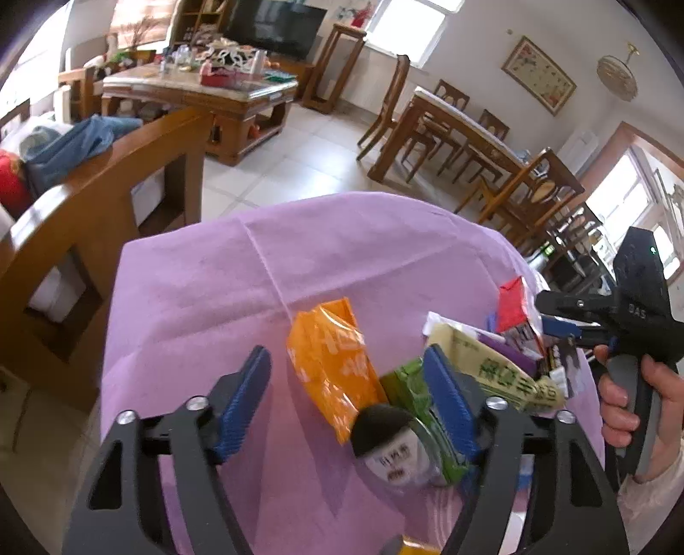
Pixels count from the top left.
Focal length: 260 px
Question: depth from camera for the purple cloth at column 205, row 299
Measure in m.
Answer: 0.16 meters

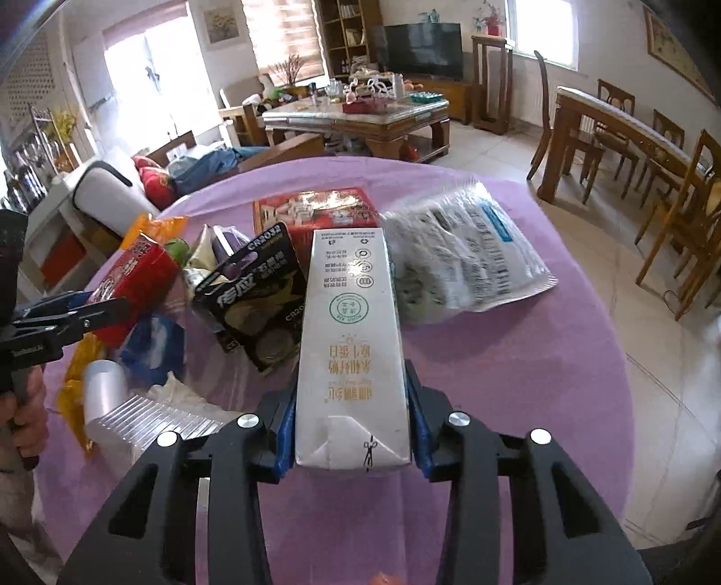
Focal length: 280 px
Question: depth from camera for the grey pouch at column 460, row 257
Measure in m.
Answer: 0.16 meters

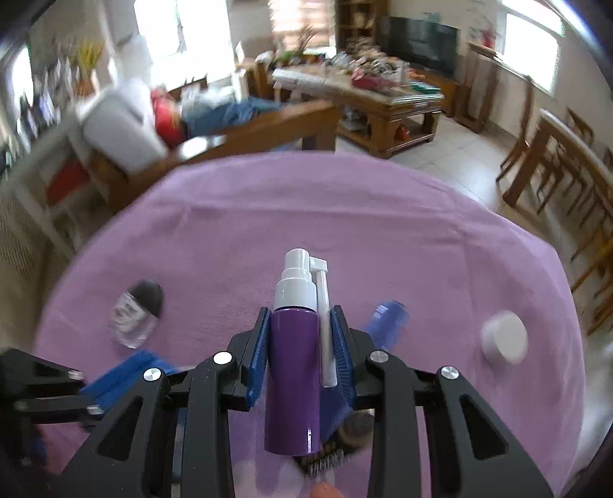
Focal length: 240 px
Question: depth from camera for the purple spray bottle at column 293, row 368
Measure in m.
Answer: 0.08 meters

